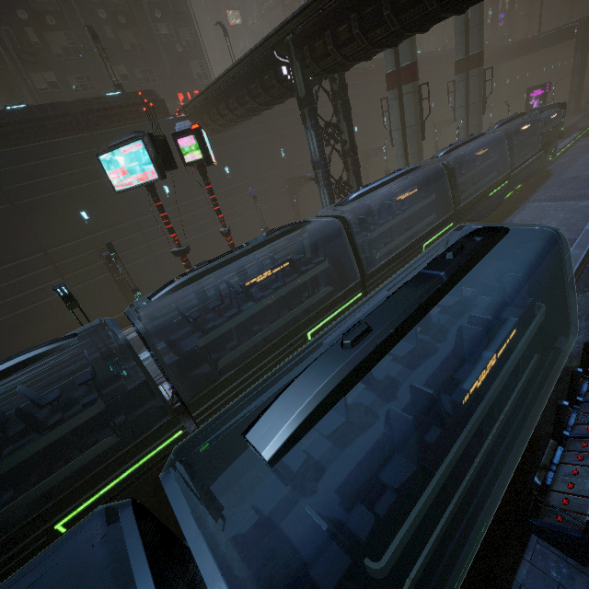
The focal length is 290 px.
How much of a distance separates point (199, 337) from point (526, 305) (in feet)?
27.8

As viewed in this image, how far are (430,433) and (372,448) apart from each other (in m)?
0.92

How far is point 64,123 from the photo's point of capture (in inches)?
756

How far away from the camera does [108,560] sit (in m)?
8.37

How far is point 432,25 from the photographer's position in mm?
11250

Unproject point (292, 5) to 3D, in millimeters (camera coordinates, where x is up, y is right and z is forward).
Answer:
(53362, -426, 54469)

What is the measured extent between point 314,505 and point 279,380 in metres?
6.49

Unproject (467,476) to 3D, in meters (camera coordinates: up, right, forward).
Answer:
(-2.75, 2.63, 4.46)

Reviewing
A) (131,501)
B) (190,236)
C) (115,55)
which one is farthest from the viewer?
(115,55)

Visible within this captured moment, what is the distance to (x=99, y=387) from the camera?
291 inches

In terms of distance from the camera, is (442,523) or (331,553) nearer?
(331,553)

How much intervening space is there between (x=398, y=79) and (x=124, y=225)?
2186 centimetres

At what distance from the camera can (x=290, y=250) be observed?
24969 millimetres

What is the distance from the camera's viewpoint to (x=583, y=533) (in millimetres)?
4809

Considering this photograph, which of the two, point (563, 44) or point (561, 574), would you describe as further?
point (563, 44)

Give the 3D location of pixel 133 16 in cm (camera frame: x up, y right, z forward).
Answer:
(2725, -1572, 2883)

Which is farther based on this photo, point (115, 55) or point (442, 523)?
point (115, 55)

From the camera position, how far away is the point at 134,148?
10.6 metres

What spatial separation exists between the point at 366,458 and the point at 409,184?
15.5 meters

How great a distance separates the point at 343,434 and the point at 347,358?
6.64 feet

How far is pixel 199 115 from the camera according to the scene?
2180cm

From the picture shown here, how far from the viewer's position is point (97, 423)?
9367 mm

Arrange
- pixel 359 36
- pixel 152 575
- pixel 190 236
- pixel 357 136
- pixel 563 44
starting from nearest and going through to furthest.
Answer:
pixel 152 575 → pixel 359 36 → pixel 190 236 → pixel 357 136 → pixel 563 44
